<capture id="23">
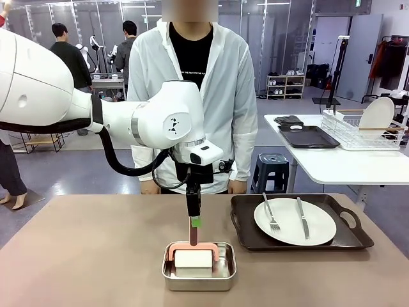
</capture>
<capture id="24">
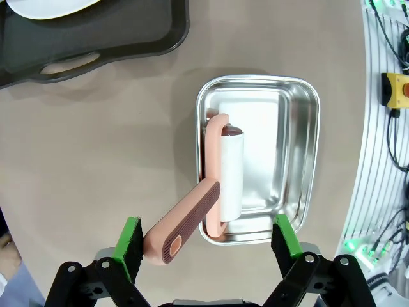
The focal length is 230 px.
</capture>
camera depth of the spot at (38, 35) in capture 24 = 215 millimetres
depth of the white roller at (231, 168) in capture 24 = 235 millimetres
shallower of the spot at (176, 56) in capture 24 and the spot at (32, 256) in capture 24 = the spot at (176, 56) in capture 24
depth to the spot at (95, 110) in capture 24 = 256 millimetres
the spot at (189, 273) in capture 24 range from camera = 335 millimetres
